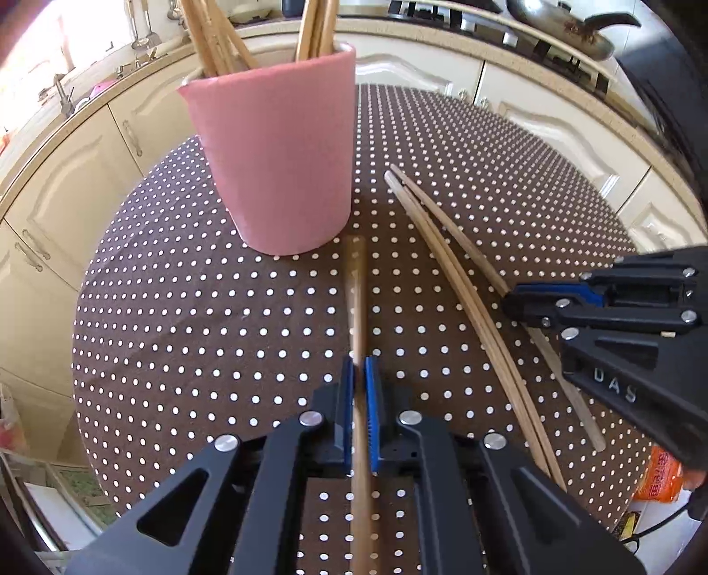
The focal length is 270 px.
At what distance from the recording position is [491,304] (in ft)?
0.48

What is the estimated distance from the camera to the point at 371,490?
99mm

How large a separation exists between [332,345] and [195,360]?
76mm

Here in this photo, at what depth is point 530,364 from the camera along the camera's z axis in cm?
12.9

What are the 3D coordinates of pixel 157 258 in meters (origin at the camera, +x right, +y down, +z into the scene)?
(-0.142, -0.028, 0.156)

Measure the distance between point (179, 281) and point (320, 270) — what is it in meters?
0.09

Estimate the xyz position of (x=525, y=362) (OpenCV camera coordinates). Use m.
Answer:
(0.096, 0.037, 0.130)

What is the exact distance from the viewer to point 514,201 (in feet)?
0.63

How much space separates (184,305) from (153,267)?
0.165 feet

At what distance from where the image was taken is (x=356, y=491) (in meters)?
0.10

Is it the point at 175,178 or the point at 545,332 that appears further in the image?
the point at 175,178

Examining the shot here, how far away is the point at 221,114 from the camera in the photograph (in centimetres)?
7.7

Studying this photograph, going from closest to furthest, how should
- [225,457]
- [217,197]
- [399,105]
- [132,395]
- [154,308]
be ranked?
[225,457] → [132,395] → [154,308] → [217,197] → [399,105]

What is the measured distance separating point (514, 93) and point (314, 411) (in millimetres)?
624

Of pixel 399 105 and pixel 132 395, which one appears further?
pixel 399 105

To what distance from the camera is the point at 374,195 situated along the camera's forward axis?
18.4 cm

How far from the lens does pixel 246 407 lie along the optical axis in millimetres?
116
